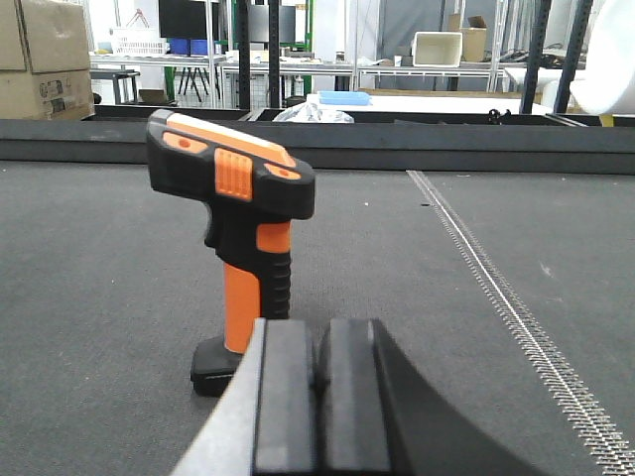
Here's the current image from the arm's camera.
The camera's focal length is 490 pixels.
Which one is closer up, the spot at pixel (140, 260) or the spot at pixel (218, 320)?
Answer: That's the spot at pixel (218, 320).
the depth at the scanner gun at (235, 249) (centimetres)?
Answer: 30.5 centimeters from the camera.
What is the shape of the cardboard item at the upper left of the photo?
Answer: It has a rectangular, box-like shape.
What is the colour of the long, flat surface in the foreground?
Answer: The surface is dark grey.
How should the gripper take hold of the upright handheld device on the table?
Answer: It should grasp the device gently around its narrow upright handle, below the wider head, and lift it steadily.
